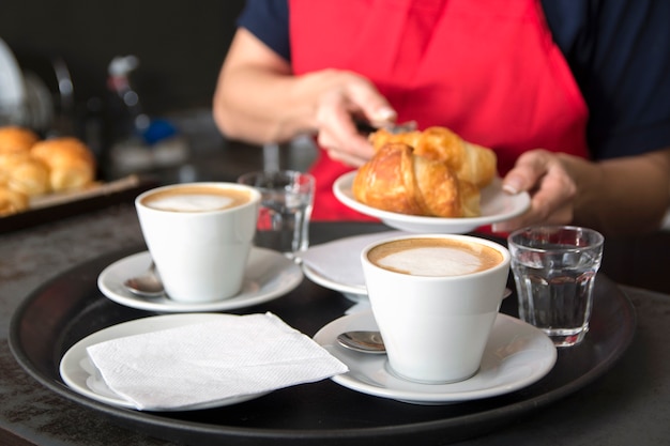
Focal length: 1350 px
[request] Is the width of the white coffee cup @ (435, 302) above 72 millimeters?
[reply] Yes.
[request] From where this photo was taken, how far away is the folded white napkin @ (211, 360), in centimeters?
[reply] Roughly 83.6 centimeters from the viewpoint.
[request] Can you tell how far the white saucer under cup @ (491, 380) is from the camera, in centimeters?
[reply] 83.1 centimeters from the camera.
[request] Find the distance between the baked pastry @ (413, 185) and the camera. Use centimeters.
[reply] Its depth is about 107.2 centimeters.
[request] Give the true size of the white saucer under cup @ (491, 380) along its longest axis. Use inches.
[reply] Looks like 5.9 inches.
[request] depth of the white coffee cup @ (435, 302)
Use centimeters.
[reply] 80.6 centimeters or so.
